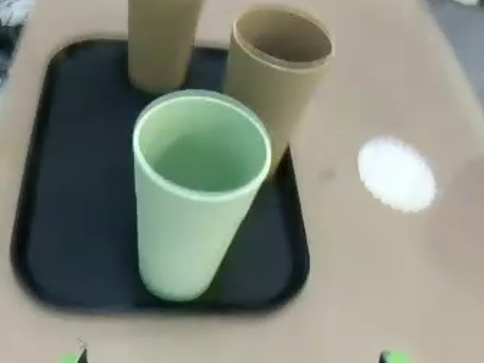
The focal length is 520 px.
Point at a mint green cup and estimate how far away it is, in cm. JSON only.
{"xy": [202, 149], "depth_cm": 37.7}
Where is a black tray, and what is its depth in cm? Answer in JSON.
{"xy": [74, 235], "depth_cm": 45.2}
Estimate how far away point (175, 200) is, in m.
0.306
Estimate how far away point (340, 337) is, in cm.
44.6
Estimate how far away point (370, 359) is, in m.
0.439
